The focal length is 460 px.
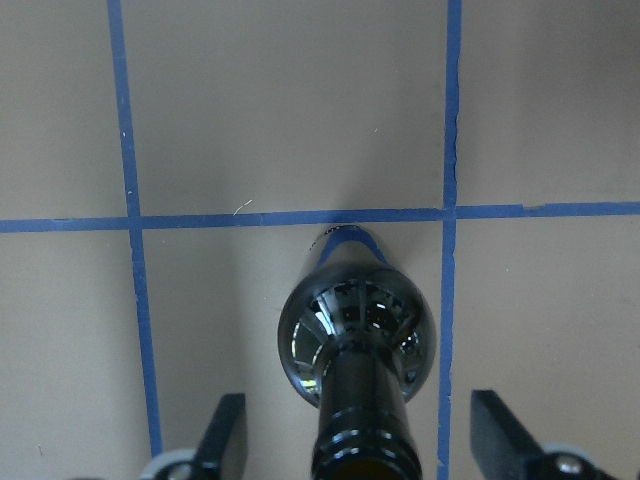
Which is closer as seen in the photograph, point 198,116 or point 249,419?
point 198,116

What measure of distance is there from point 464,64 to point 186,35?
0.201 meters

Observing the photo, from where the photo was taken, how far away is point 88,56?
0.338 meters

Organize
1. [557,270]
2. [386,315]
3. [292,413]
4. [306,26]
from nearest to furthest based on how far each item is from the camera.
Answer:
[386,315]
[306,26]
[557,270]
[292,413]

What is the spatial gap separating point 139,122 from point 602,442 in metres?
0.449

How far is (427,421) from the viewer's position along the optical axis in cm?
38.0

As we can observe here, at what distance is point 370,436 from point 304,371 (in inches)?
3.34

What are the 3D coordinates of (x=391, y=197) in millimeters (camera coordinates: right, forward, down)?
(49, 349, -30)

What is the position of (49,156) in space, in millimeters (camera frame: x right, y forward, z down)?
(-211, 352, -62)

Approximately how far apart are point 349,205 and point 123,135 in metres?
0.178

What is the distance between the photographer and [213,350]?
0.375 meters

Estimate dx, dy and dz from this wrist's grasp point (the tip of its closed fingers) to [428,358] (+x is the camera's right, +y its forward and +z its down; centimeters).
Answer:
(3.5, 4.7, -0.6)

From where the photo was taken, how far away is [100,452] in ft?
1.295

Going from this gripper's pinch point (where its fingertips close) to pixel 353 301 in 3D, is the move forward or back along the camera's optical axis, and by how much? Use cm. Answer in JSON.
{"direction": "forward", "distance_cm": 3.6}

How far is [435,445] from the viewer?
15.11 inches

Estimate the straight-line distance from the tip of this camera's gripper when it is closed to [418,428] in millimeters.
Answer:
251

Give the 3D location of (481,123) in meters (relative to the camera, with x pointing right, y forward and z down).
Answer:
(0.114, 0.338, -0.083)

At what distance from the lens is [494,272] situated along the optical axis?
35.7cm

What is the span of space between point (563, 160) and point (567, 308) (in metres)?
0.115

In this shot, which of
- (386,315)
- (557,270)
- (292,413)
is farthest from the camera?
(292,413)

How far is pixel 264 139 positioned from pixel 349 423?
0.259 m

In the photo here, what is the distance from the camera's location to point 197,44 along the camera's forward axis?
1.097 feet

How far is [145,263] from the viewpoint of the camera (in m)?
0.364

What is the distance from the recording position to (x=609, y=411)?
37.4 centimetres

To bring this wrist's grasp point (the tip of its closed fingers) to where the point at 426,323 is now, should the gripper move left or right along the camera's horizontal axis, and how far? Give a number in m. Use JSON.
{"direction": "right", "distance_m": 0.034}

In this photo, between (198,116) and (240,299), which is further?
(240,299)

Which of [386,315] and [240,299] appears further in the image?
[240,299]
